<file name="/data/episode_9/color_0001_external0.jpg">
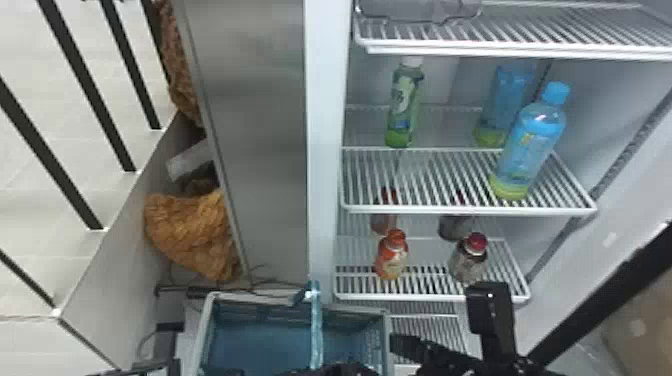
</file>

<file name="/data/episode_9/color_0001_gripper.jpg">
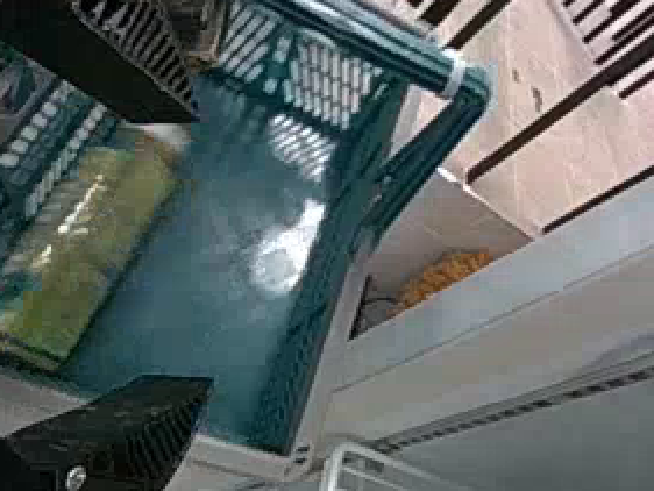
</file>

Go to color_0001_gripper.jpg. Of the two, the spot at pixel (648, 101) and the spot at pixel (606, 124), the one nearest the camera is the spot at pixel (606, 124).
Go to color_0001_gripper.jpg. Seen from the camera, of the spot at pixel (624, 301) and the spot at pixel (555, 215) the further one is the spot at pixel (555, 215).
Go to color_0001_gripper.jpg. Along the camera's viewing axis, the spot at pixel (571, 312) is 24 cm out.
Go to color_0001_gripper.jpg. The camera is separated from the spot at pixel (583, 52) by 255 cm.
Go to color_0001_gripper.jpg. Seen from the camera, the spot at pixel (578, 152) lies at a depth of 171 cm.
